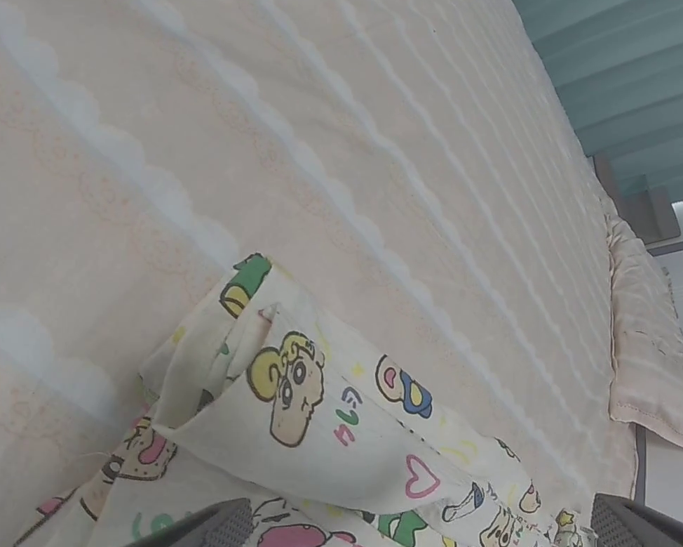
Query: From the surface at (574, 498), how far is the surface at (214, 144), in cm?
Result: ~53.6 centimeters
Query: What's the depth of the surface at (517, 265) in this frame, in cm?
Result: ~37.5 centimeters
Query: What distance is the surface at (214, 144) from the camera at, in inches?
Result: ~6.8 inches
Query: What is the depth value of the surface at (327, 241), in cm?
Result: ~20.4 centimeters
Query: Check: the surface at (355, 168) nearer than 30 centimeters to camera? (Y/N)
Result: Y
